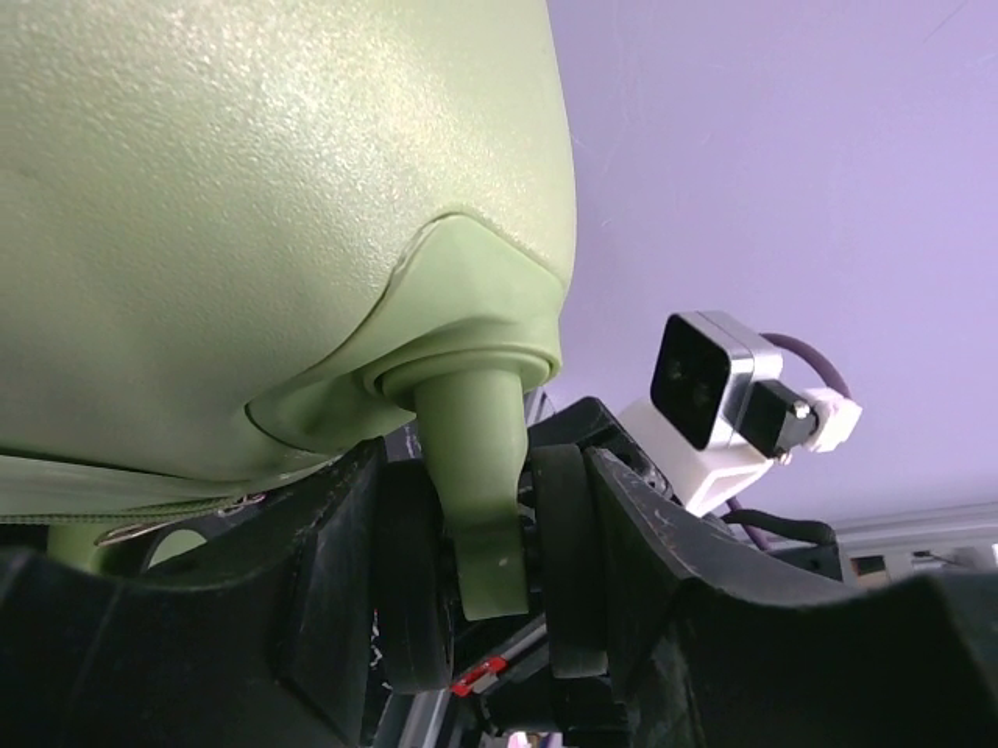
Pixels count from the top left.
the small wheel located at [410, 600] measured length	46 mm
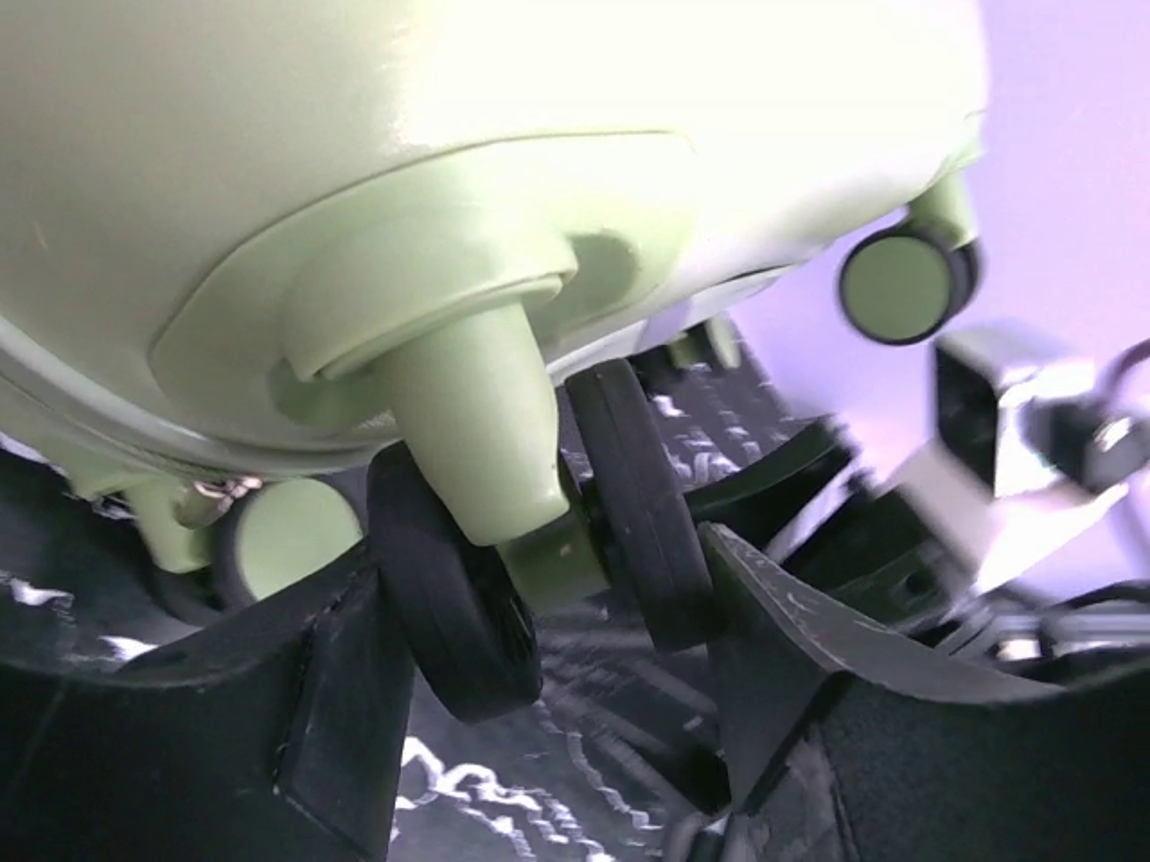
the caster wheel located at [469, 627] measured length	45 mm
